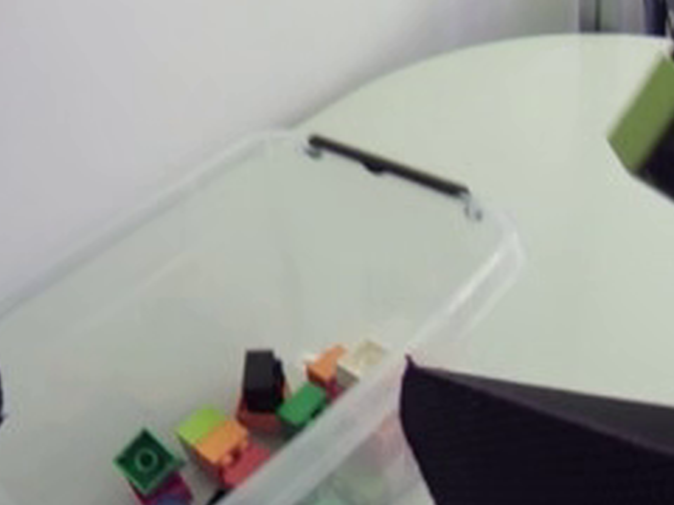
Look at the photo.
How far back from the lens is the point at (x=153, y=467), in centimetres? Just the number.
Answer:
36
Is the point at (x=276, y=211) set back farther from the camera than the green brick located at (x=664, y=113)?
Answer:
Yep.
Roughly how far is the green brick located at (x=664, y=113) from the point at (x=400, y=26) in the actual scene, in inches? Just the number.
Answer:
32
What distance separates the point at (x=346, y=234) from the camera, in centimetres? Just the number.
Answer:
39
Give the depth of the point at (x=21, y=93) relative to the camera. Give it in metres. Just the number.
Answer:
0.50
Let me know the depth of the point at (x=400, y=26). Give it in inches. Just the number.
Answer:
35
